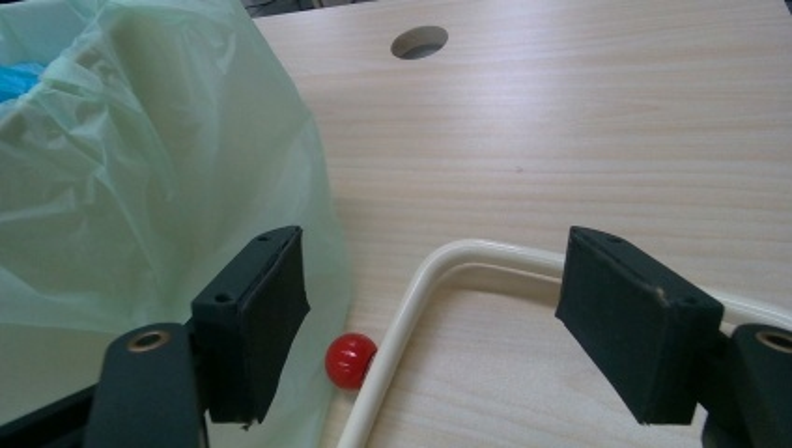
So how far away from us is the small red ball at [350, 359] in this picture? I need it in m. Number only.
0.177

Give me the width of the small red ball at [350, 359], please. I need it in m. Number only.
0.020

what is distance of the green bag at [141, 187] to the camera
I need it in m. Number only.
0.138

